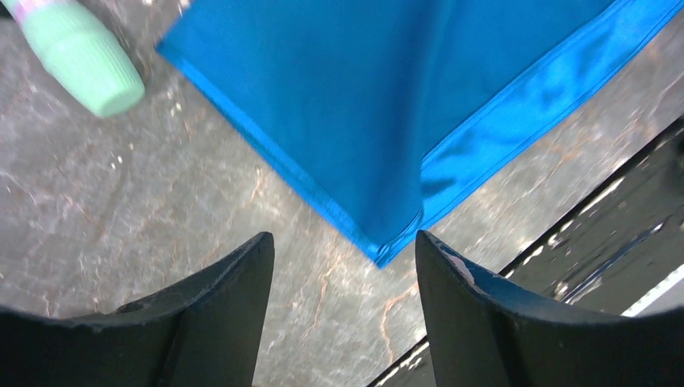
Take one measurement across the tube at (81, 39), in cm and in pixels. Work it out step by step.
Actual size ≈ 4.5 cm
Edge pixels: (48, 72), (100, 21)
Apparent size = √((100 − 48)² + (72 − 21)²) = 73 px
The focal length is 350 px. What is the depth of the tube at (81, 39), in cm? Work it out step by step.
Distance from the camera = focal length × actual size ÷ apparent size = 350 × 4.5 ÷ 73 = 21.6 cm
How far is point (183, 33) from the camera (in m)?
0.25
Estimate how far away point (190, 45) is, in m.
0.25
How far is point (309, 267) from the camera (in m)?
0.30
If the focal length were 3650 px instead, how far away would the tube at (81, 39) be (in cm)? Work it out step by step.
Distance from the camera = focal length × actual size ÷ apparent size = 3650 × 4.5 ÷ 73 = 225.0 cm
